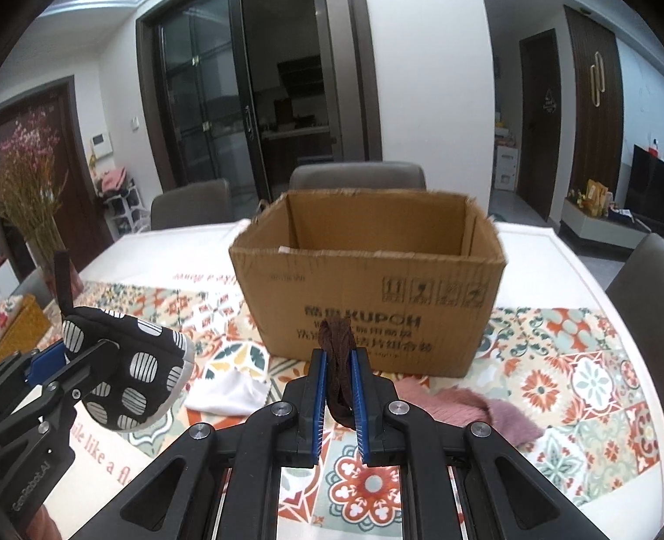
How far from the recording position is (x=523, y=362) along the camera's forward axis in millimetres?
250

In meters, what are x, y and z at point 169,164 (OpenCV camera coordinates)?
(-1.222, -0.808, 1.651)

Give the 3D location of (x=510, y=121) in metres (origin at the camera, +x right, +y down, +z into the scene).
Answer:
(2.345, -2.030, 2.603)

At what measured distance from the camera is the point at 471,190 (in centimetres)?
128.1

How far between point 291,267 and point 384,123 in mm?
1265

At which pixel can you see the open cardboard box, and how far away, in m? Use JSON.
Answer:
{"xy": [369, 308], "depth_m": 0.221}

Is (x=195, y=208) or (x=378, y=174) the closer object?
(x=378, y=174)

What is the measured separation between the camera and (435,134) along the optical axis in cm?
116.6

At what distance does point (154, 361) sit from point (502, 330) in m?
0.370

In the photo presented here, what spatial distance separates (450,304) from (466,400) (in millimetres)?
93

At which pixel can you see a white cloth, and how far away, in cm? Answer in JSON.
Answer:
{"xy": [229, 393], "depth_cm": 26.4}

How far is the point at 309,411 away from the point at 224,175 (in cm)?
190.0

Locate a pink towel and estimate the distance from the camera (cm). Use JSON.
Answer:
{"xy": [482, 411], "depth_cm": 18.3}

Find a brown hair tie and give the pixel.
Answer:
(337, 356)

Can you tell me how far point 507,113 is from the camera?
262.8 cm

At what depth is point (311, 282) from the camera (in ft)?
0.726

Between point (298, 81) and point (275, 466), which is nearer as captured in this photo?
point (275, 466)

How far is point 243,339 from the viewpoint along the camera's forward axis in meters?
0.345

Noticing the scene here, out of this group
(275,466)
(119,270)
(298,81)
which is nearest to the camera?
(275,466)

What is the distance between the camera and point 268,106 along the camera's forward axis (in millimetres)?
3234

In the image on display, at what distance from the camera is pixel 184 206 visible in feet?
2.572
